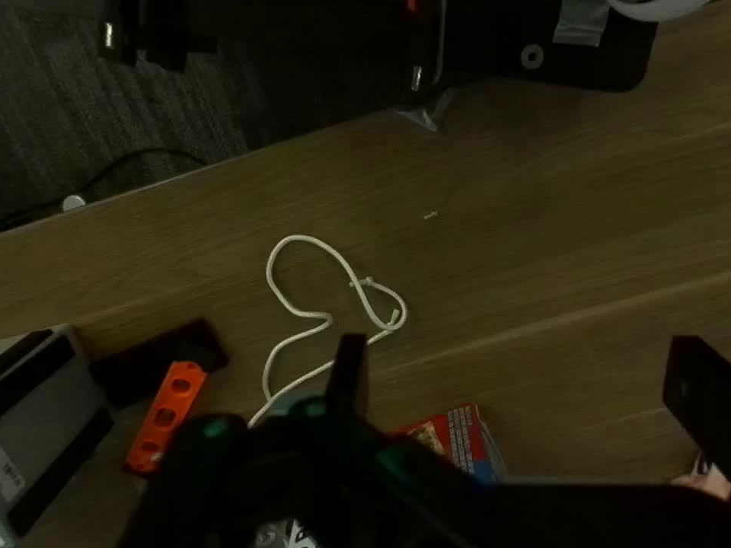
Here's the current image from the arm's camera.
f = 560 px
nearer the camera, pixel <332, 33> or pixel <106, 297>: pixel <332, 33>
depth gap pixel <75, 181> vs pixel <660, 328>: 783 mm
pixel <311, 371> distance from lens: 694 mm
